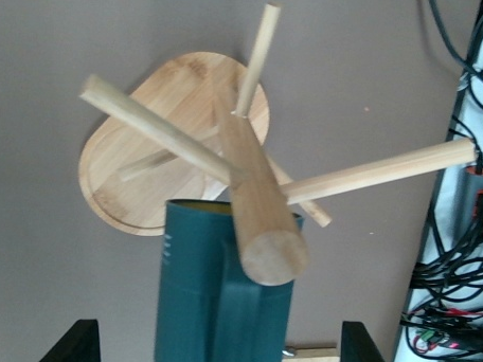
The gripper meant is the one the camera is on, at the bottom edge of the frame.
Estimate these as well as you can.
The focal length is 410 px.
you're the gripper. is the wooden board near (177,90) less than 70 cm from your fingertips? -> Yes
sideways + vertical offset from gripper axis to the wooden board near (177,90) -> Left: 5.6 cm and up: 13.7 cm
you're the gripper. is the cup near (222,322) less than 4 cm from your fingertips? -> Yes
